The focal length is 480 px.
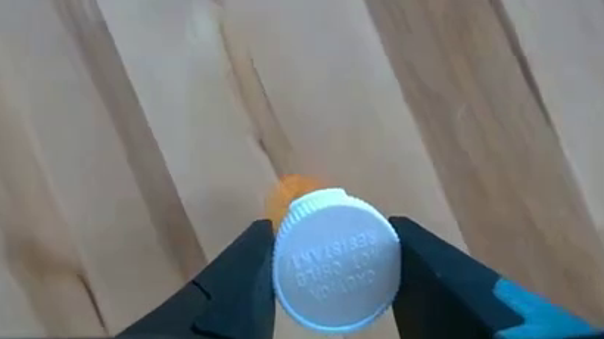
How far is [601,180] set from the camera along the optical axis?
0.170m

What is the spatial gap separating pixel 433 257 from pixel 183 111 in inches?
4.49

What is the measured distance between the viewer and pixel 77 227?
175mm

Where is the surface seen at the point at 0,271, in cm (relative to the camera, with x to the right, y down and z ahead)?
(-11.3, 3.9, 17.7)

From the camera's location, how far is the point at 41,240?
0.175 meters

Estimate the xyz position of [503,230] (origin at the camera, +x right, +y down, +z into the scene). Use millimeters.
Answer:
(72, 22, 172)

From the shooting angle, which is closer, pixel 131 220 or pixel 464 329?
pixel 464 329

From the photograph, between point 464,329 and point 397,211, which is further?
point 397,211

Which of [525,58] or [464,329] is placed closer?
[464,329]

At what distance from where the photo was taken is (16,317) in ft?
0.584

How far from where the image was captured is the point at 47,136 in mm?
172

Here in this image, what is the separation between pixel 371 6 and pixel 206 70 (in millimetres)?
62

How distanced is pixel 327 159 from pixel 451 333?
104 mm

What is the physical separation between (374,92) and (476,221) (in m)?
0.059

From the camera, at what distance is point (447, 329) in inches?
2.91

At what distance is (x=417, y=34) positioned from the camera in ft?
0.549

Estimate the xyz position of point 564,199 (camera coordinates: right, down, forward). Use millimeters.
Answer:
(93, 11, 171)

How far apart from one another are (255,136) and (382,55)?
0.053 meters

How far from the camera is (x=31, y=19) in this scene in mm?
169

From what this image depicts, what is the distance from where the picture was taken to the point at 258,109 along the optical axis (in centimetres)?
17.0

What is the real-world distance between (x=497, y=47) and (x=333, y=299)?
4.64 inches
